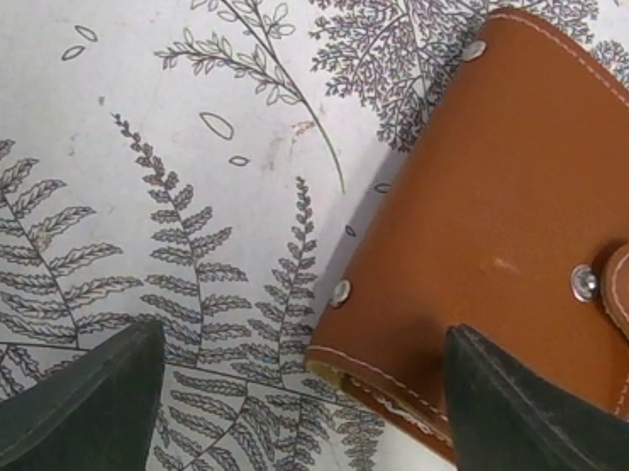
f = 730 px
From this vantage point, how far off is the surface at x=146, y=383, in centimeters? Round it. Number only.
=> 14
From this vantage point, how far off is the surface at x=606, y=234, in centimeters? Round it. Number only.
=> 18
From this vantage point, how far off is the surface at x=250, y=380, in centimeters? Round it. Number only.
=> 16
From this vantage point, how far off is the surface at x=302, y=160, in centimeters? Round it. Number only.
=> 17
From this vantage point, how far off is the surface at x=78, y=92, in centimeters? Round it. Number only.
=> 15
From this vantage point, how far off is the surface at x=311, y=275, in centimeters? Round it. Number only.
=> 17
